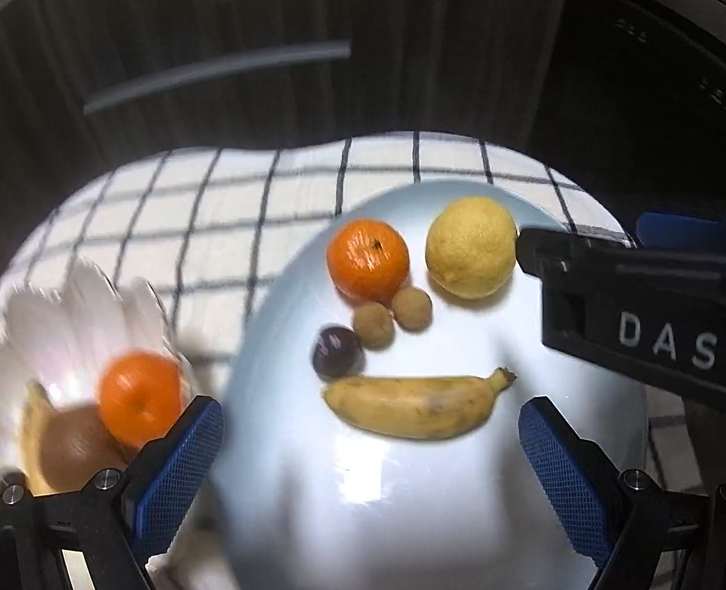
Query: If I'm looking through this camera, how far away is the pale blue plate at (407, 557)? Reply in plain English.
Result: The camera is 6.0 in from the pale blue plate at (407, 557).
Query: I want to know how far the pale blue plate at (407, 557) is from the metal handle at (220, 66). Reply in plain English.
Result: It's about 30.8 in.
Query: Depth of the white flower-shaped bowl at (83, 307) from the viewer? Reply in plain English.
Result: It's 7.5 in away.
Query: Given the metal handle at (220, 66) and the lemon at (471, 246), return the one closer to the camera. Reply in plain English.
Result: Pretty sure it's the lemon.
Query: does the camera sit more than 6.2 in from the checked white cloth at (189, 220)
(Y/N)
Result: Y
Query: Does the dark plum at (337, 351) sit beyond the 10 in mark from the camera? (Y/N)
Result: N
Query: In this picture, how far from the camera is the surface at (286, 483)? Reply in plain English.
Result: 6.8 in.
